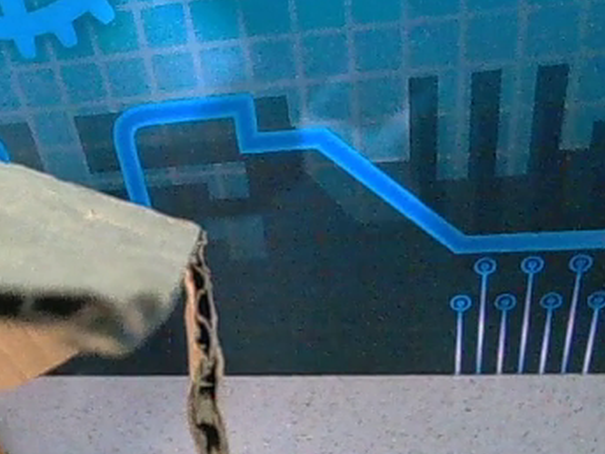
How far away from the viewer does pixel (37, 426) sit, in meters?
Somewhere near 0.651 meters.
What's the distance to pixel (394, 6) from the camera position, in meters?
It's about 0.488 meters away.
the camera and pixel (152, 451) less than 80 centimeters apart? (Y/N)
Y
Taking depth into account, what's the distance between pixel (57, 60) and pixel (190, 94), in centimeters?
About 10.7 centimeters.
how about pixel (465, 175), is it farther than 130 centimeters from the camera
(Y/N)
N
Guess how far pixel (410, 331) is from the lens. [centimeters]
64.4 centimeters from the camera.
